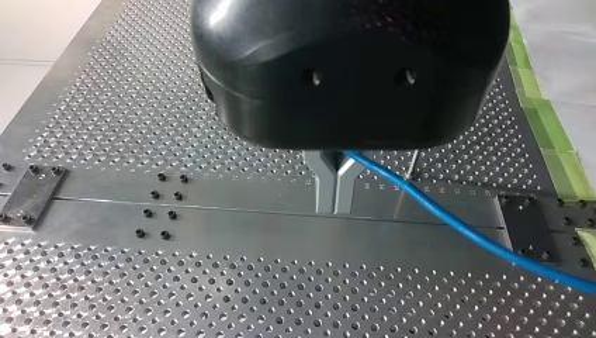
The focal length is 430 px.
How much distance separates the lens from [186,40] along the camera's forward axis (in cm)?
79.6

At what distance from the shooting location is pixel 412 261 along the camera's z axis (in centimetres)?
50.3

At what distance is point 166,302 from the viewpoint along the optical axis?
463mm

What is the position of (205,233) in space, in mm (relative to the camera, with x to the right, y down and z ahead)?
(-118, 62, 522)

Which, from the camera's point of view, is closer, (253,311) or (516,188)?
(253,311)

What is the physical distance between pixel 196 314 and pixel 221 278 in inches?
1.89

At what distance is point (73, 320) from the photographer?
44.8cm

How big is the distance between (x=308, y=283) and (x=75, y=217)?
0.301m

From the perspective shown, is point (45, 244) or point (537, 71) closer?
point (45, 244)

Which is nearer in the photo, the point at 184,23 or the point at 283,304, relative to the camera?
the point at 283,304

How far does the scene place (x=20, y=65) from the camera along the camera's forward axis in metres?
0.737

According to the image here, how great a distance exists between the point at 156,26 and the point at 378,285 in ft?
2.136

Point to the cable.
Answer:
(450,223)

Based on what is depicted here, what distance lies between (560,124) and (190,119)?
0.571 metres

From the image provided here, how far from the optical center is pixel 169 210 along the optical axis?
537mm

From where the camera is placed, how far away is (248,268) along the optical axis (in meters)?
0.495

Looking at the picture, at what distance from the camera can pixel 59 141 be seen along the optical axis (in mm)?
616

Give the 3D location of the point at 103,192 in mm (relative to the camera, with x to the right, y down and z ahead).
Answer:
(-260, 13, 558)
